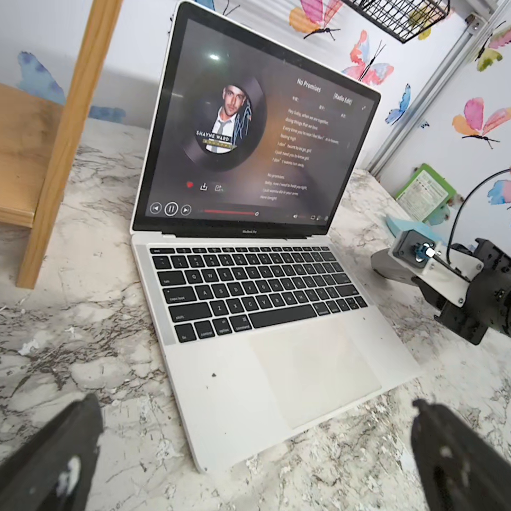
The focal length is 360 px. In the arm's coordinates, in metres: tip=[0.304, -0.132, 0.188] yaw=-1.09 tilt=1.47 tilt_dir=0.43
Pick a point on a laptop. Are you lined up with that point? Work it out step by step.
Laptop: pixel (280, 344)
Spot straight below the gripper: below the image
Offset right in the image ≈ 0.110 m
Offset up in the image ≈ 0.175 m
Image right, in the arm's axes = (cos(yaw), sin(yaw)) = (cos(-1.09), sin(-1.09)) = (0.462, -0.887)
Image up, in the arm's axes = (-sin(yaw), cos(yaw)) = (0.887, 0.462)
Move = offset right × image right + offset up × image up = 0.110 × (0.462, -0.887) + 0.175 × (0.887, 0.462) = (0.206, -0.017) m
Target = tip + move = (0.304, -0.132) + (0.206, -0.017) = (0.510, -0.149) m
Length of the move = √(0.206² + (-0.017)²) = 0.207 m
Lined up (within 0.02 m)? 0.207 ≥ 0.02, so no
